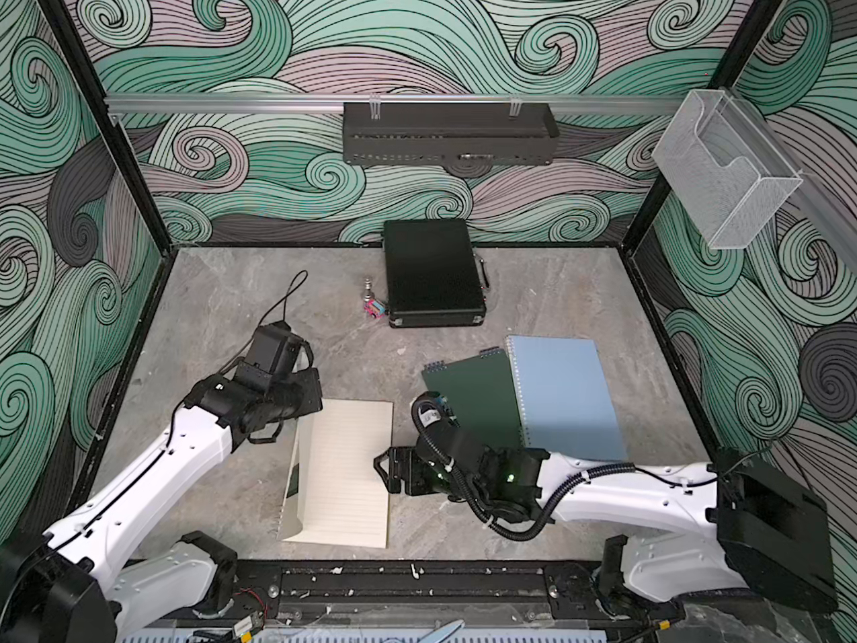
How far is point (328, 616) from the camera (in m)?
0.734
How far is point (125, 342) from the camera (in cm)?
109.5
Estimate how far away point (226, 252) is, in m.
1.230
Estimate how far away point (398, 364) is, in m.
1.016
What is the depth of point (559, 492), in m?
0.538
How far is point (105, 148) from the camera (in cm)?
102.0
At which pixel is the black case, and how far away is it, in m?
(431, 267), 1.118 m
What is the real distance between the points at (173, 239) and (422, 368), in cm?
73.7
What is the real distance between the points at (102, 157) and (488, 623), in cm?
109.6
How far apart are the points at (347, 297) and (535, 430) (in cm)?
49.3
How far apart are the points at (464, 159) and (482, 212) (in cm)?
30.6
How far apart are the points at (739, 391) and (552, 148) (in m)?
0.575
